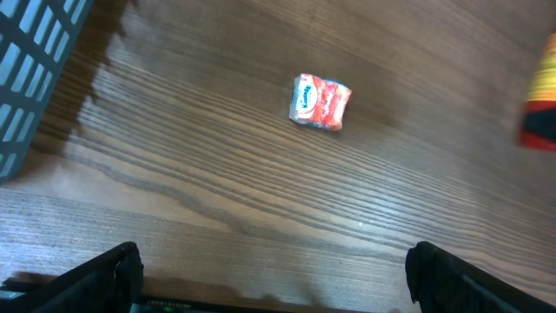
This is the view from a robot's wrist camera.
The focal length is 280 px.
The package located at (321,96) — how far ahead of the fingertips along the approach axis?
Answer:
Estimated 26.3 cm.
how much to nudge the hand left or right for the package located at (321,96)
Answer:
Looks like 5.2 cm right.
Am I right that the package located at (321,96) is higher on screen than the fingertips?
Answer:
Yes.
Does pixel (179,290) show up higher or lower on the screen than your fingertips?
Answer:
Pixel (179,290) is lower in the shot.
